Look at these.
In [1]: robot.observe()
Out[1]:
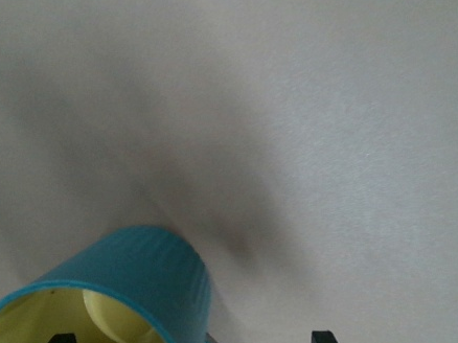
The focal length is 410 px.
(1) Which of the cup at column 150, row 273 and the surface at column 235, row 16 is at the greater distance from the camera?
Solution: The surface at column 235, row 16.
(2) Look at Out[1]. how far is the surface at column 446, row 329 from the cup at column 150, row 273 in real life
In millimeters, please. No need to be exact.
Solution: Roughly 165 mm.
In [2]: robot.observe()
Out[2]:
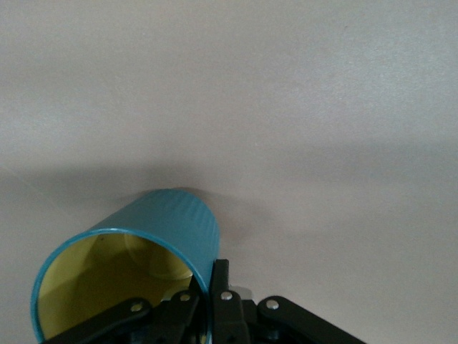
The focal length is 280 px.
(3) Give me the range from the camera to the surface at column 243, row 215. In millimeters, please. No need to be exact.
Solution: Roughly 220 mm.
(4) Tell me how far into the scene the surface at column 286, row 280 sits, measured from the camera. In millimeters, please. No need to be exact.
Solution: Roughly 227 mm.
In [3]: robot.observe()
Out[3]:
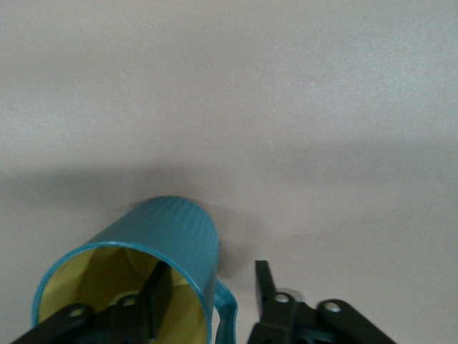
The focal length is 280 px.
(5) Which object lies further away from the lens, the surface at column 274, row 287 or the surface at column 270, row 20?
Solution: The surface at column 270, row 20.
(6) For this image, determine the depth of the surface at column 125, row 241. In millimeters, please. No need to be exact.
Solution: Roughly 127 mm.
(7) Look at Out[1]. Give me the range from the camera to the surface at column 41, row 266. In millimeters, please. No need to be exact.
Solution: Roughly 223 mm.
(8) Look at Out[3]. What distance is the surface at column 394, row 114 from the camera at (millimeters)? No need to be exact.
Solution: Roughly 196 mm.
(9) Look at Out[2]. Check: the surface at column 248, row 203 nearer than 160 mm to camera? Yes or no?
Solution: No.
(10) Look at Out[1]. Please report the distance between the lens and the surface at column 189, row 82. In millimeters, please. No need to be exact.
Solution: Roughly 211 mm.
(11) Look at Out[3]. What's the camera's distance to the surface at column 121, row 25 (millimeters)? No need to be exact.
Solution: Roughly 188 mm.
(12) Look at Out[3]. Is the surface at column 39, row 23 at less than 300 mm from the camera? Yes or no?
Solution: Yes.
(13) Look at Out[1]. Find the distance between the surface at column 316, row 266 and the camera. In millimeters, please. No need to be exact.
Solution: Roughly 215 mm.
